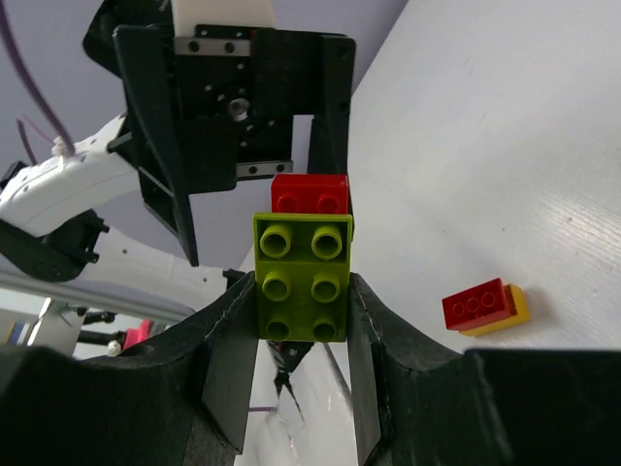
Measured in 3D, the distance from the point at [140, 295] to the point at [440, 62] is 72.9 cm.
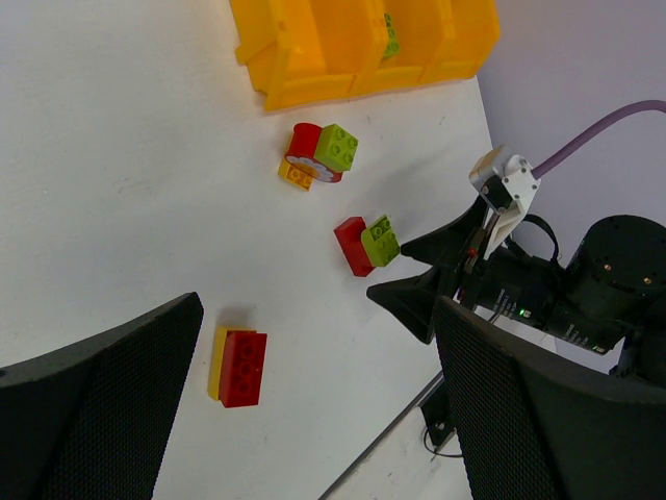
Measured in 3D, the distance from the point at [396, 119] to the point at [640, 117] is 33.6 cm.
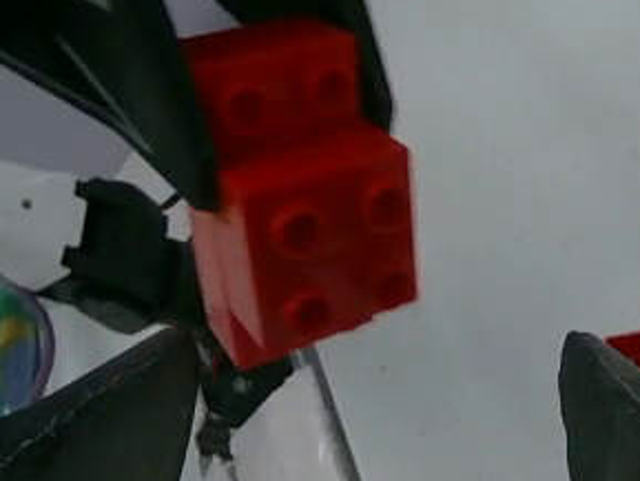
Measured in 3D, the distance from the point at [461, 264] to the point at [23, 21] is 34.5 cm.
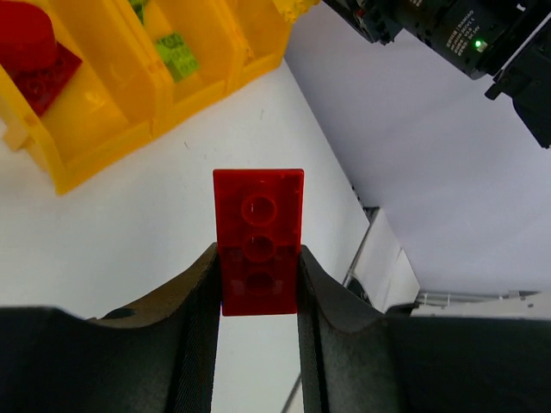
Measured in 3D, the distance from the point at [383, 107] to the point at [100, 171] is 45.7 cm.
